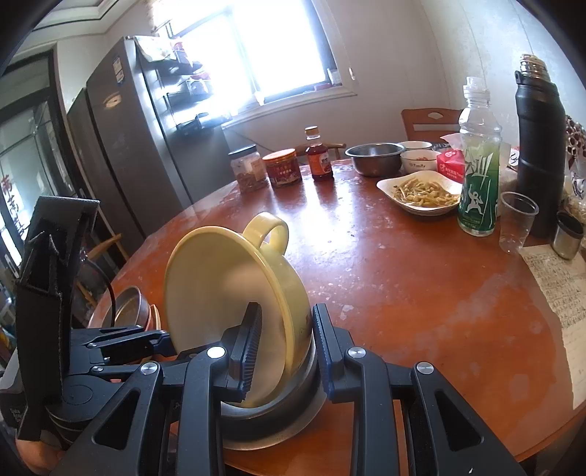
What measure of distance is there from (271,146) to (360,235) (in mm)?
1281

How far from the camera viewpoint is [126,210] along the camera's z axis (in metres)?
1.166

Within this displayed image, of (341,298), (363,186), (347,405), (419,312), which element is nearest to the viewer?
(347,405)

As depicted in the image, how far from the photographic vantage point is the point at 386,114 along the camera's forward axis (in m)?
1.107

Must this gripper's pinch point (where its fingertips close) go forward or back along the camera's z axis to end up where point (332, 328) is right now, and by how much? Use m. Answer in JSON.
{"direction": "back", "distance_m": 0.033}

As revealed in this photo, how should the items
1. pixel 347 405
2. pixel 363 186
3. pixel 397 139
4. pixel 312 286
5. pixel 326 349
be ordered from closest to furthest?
pixel 326 349, pixel 347 405, pixel 312 286, pixel 363 186, pixel 397 139

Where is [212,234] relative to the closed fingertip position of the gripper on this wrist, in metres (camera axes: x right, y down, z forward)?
(-0.050, -0.047, 0.010)

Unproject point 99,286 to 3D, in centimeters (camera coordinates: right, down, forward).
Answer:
(-156.6, 29.5, 135.5)

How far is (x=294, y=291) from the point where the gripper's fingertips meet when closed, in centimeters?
2.7

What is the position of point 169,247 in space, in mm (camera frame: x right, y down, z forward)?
(-306, -9, 524)

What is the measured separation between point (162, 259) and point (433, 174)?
647 millimetres

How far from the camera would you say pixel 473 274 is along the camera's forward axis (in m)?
0.212

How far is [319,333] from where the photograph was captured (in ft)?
0.307

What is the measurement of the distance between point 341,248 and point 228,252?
0.214m

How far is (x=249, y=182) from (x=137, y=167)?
77.1cm

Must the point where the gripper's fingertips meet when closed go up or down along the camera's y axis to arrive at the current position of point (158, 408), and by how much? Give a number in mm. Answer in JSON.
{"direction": "down", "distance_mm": 17}

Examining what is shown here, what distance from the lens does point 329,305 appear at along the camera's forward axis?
0.833 feet

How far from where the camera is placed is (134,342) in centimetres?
12.9

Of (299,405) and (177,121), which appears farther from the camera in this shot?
(177,121)

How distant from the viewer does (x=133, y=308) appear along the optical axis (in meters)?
0.278

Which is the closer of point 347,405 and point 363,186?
point 347,405

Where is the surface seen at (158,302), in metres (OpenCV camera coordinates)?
(-0.232, 0.092, 0.344)

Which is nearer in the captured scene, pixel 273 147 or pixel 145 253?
pixel 145 253

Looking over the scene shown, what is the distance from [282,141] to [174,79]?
819 millimetres

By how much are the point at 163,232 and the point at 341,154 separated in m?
1.104

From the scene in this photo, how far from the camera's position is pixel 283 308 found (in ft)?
0.316

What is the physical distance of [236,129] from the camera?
1.370 metres
